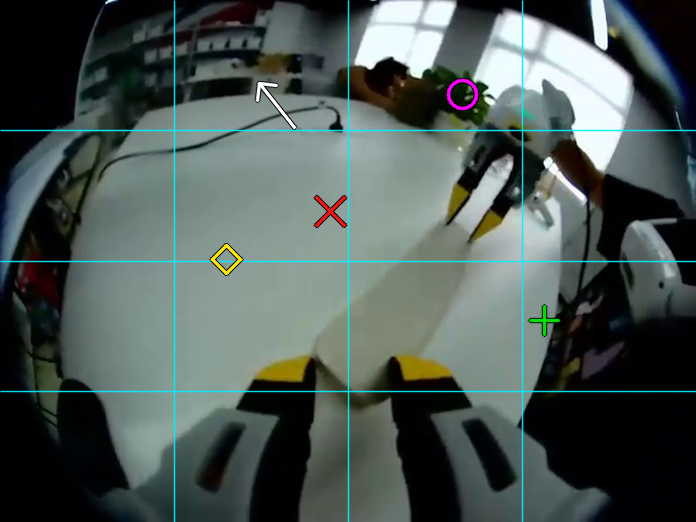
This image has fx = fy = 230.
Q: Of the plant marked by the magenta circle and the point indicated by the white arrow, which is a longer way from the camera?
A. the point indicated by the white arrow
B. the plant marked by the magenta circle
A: A
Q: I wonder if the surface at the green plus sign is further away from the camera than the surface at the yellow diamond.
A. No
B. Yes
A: B
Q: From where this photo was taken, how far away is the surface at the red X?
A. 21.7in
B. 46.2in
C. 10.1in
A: C
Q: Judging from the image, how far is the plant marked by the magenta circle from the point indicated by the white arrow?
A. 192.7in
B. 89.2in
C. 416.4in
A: B
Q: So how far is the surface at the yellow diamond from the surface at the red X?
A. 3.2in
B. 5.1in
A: B
